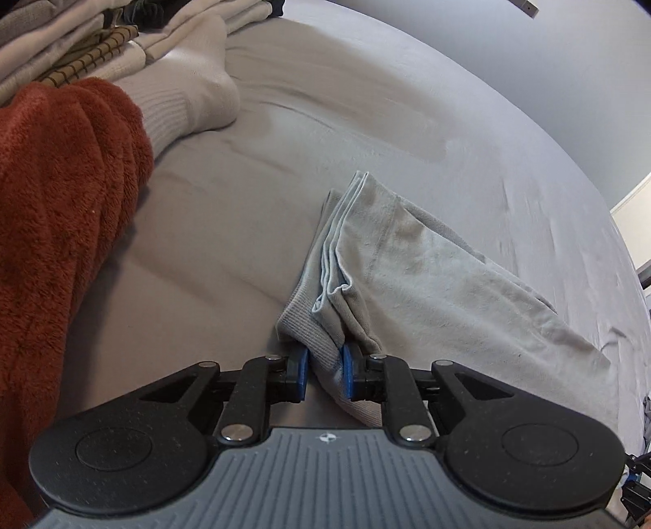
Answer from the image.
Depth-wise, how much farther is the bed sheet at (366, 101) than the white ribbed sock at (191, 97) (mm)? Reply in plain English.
It's 176 mm deeper.

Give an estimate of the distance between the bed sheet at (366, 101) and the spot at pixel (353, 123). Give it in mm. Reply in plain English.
Looks like 86 mm.

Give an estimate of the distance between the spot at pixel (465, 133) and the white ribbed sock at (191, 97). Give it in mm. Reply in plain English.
498 mm or so.

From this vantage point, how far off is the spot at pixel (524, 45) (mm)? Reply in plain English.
About 1130 mm.

